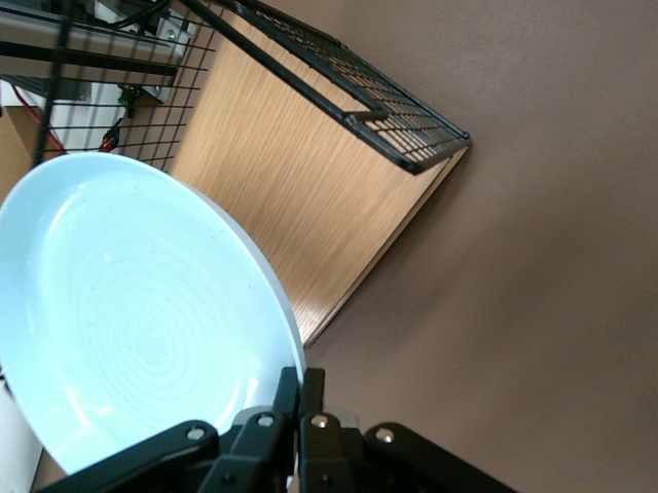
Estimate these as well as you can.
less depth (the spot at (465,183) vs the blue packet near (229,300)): No blue packet in view
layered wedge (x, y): Layered wedge not visible
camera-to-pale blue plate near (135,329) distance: 20 cm
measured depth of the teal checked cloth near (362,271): Not in this picture
